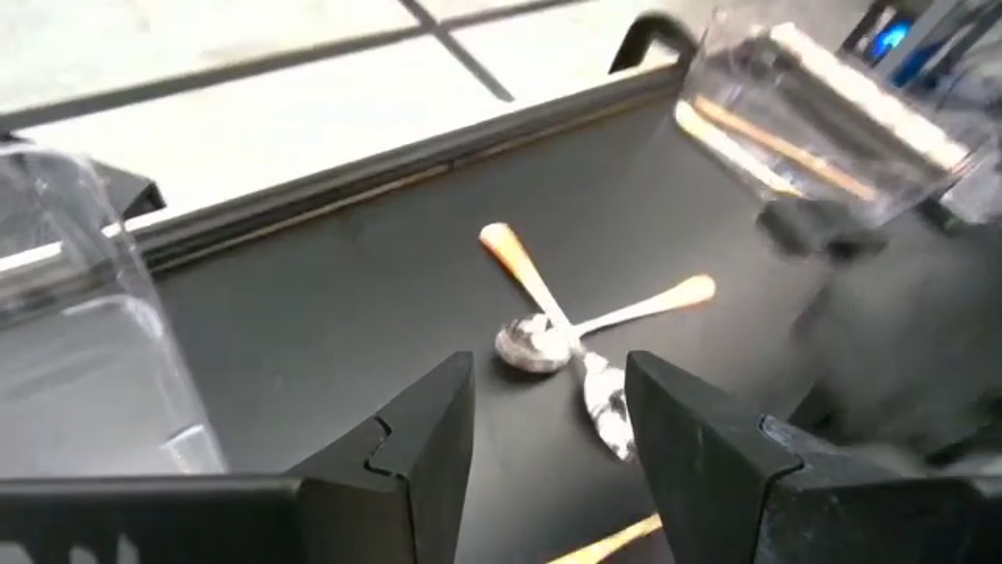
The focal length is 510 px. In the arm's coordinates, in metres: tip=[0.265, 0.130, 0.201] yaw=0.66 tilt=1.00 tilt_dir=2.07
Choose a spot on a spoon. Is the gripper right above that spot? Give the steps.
Spoon: pixel (529, 347)
Where the gripper would land: (432, 544)
Error right in the picture ≈ 0.048 m
Error up in the picture ≈ 0.109 m
Picture right, in the arm's axes = (cos(yaw), sin(yaw)) = (cos(0.66), sin(0.66)) = (0.790, 0.613)
Picture up, in the arm's axes = (-sin(yaw), cos(yaw)) = (-0.613, 0.790)
Move = error right * picture right + error up * picture up = 0.048 * (0.790, 0.613) + 0.109 * (-0.613, 0.790) = (-0.029, 0.116) m
New position = tip + move = (0.265, 0.130) + (-0.029, 0.116) = (0.236, 0.246) m
Distance to move = sqrt((-0.029)^2 + 0.116^2) = 0.120 m
Lined up (within 0.02 m)? 0.120 >= 0.02, so no
